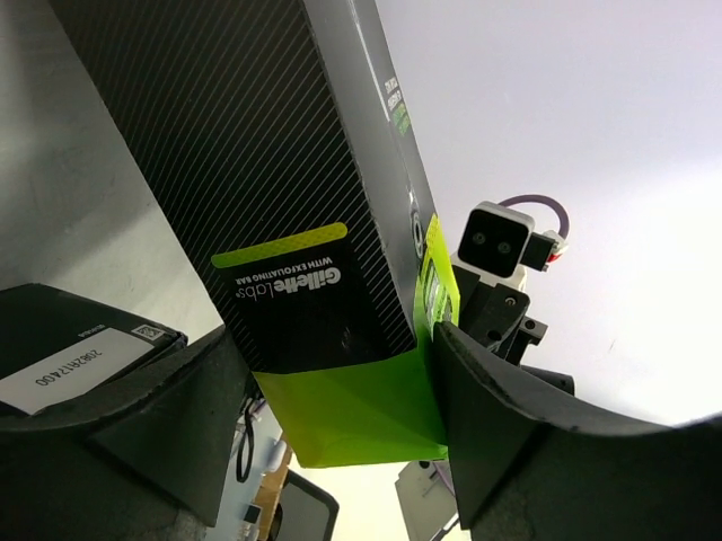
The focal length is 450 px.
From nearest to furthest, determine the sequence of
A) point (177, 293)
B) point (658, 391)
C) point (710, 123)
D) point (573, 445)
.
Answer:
point (573, 445) < point (177, 293) < point (710, 123) < point (658, 391)

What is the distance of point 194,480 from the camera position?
10.0 cm

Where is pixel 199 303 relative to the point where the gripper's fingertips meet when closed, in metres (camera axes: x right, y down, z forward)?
(-0.099, 0.001, 0.140)

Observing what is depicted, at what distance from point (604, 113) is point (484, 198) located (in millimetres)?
194

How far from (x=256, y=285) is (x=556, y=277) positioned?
72.0 cm

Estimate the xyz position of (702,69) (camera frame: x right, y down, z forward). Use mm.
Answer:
(418, -251, 534)

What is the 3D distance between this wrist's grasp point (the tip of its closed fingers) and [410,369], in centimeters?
3.1

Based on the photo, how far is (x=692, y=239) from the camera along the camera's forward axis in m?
0.66

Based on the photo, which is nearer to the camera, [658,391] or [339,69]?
[339,69]

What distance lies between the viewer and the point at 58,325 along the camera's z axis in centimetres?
11.9

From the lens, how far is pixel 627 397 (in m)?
0.86

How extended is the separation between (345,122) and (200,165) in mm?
35

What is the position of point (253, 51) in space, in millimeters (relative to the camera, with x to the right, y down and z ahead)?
(-21, -45, 89)

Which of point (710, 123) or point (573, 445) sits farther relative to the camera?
point (710, 123)

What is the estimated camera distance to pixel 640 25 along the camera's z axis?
0.52 m

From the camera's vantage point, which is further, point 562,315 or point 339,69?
point 562,315

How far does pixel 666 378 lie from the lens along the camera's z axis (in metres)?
0.81

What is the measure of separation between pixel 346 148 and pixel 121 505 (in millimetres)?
78

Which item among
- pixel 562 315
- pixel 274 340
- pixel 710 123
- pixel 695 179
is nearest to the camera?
pixel 274 340

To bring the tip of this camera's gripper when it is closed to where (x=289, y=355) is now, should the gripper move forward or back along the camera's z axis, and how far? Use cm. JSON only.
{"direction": "back", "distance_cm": 2.2}

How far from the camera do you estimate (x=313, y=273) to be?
0.365 ft

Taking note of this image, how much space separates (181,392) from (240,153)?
0.05 meters

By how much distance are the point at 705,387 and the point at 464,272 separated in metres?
0.81

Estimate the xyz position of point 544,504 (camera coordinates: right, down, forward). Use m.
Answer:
(0.027, 0.033, 0.064)

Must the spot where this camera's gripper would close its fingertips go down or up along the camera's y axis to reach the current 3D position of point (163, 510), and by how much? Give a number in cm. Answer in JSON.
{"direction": "down", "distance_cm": 2.8}

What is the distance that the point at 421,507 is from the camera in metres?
0.89

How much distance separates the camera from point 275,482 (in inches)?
49.90
